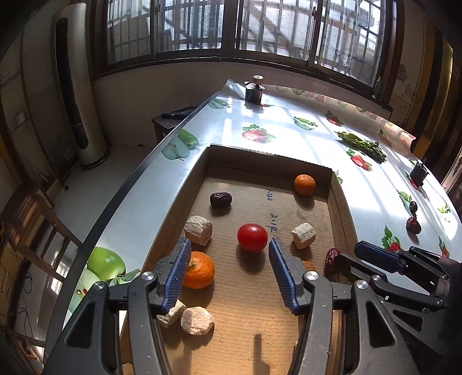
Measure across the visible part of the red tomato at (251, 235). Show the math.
True size ~ 3.0 cm
Endpoints: (248, 252), (255, 223)
Apparent size = sqrt((255 - 248)**2 + (252 - 223)**2) = 30 px
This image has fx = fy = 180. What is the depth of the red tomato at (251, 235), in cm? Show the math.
Depth = focal length * true size / apparent size = 180 * 3.0 / 30 = 18.0 cm
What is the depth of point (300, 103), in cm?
56.1
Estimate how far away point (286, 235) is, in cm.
20.0
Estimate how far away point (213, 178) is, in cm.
26.1
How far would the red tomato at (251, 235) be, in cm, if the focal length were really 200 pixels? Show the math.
Depth = focal length * true size / apparent size = 200 * 3.0 / 30 = 20.0 cm
